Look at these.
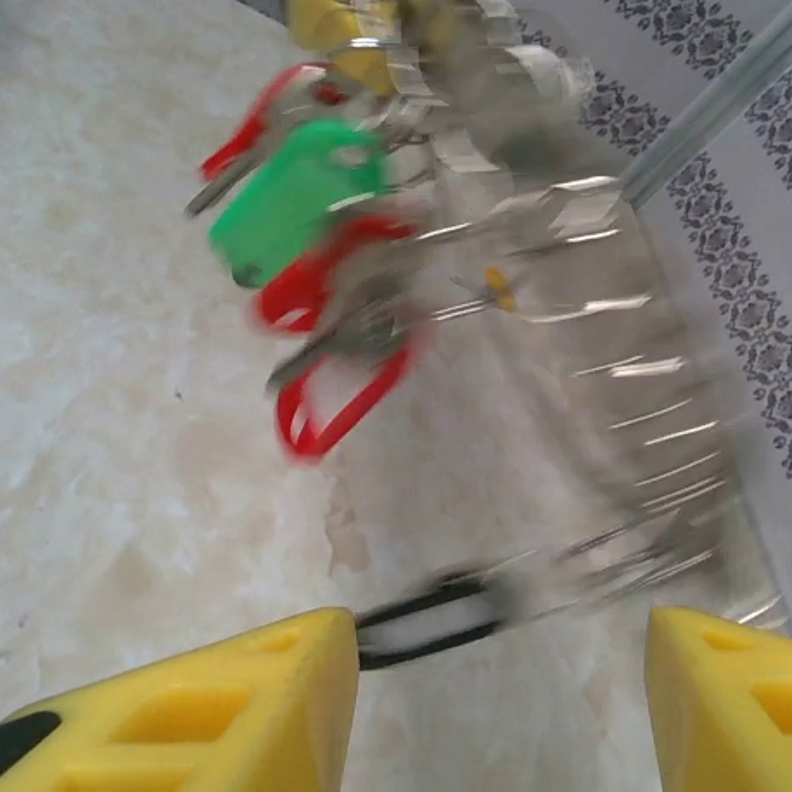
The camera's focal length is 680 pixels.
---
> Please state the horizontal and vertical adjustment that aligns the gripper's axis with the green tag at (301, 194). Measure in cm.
For a straight-on approach to the green tag at (301, 194), shift the end effector 4.0 cm to the left and 4.7 cm up.
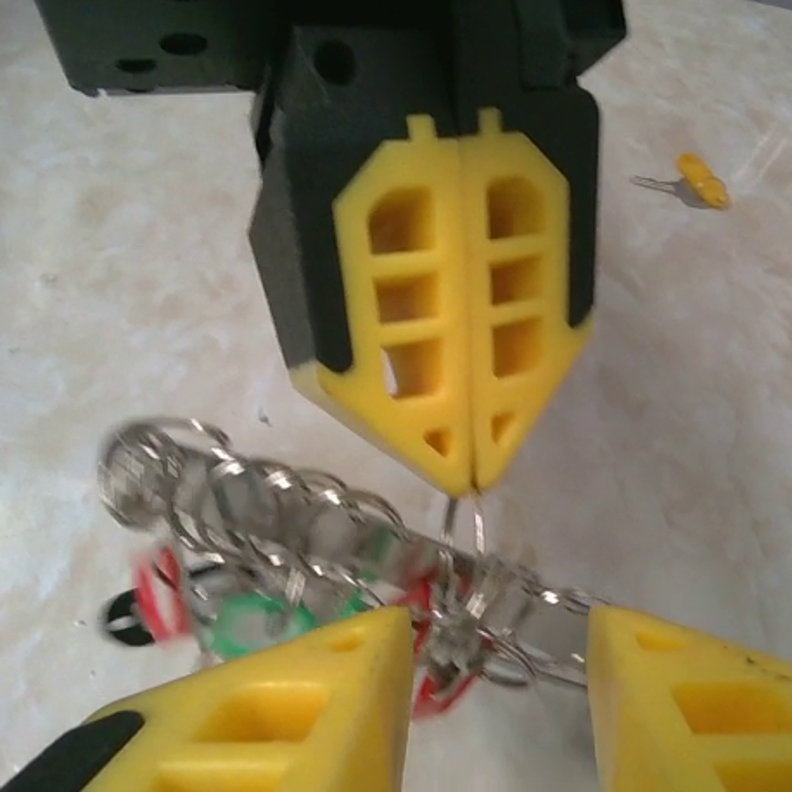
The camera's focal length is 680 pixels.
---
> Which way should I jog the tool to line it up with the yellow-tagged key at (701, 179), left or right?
To grasp the yellow-tagged key at (701, 179), the jaws have to slide right.
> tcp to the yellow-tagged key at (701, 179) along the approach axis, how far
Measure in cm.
The gripper's remaining advance to be level with the yellow-tagged key at (701, 179) is 38.1 cm.
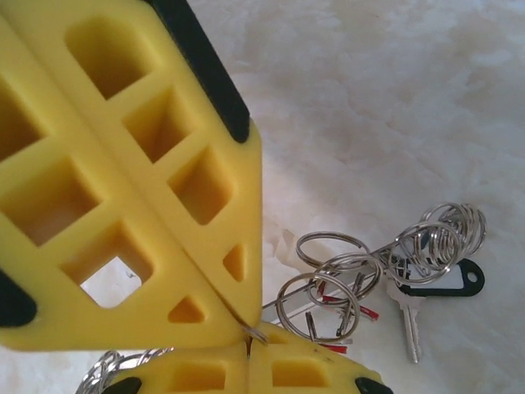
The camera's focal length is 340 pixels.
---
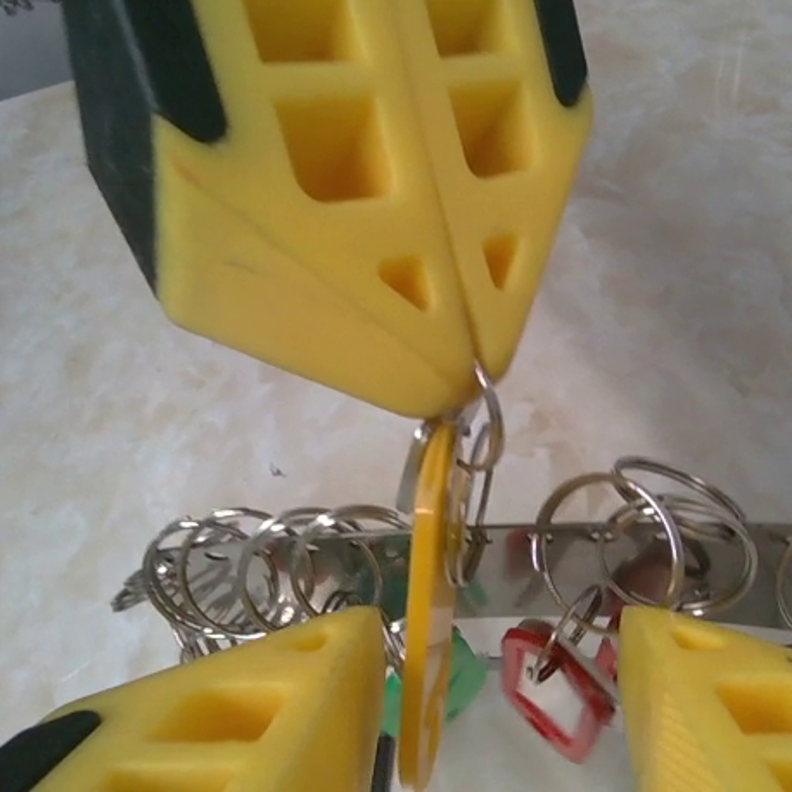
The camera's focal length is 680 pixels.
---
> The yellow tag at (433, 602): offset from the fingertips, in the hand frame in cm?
Getting the fingertips onto the yellow tag at (433, 602) requires moving 0.8 cm to the left, 1.4 cm up and 0.7 cm back.
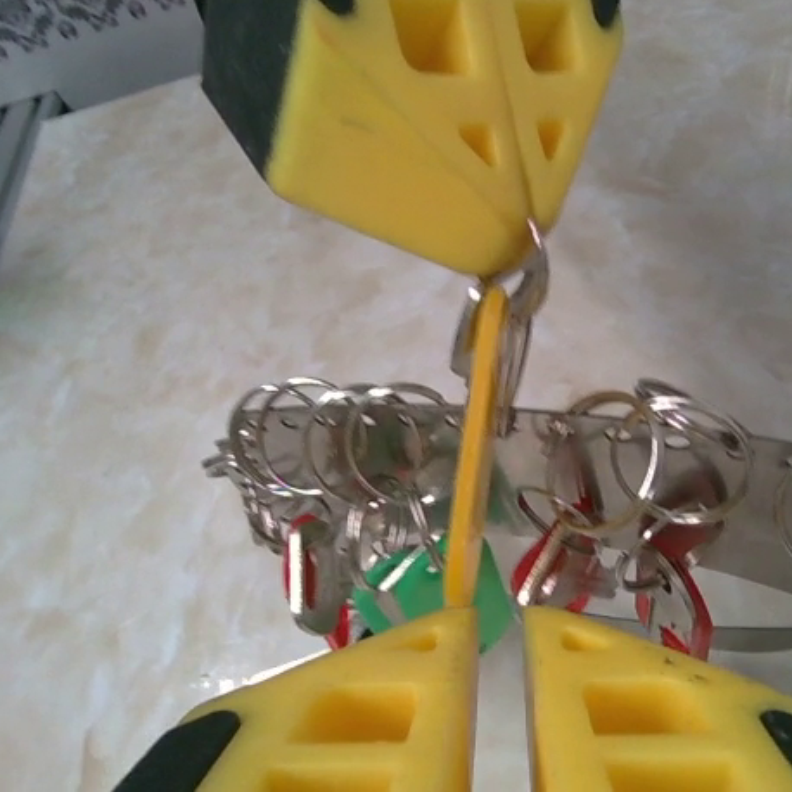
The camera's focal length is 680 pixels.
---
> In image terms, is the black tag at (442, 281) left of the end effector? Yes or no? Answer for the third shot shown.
no
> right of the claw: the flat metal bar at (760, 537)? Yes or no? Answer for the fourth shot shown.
yes
